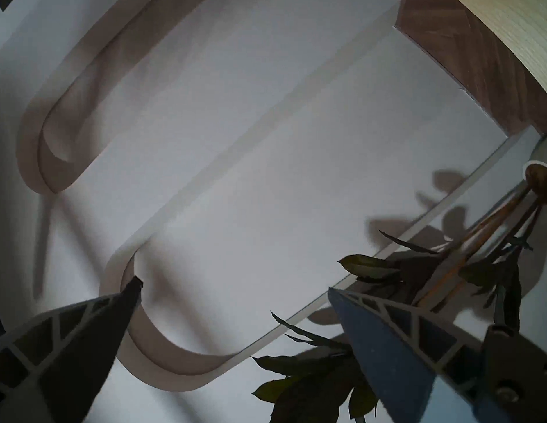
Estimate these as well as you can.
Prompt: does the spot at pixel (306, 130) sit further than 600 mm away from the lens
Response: yep

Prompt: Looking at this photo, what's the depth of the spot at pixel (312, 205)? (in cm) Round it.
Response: 139

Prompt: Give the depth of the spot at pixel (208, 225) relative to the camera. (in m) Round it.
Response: 1.47

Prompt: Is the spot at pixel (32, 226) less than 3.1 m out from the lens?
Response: yep

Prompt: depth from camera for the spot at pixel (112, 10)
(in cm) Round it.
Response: 151

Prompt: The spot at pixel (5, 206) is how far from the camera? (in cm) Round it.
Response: 152

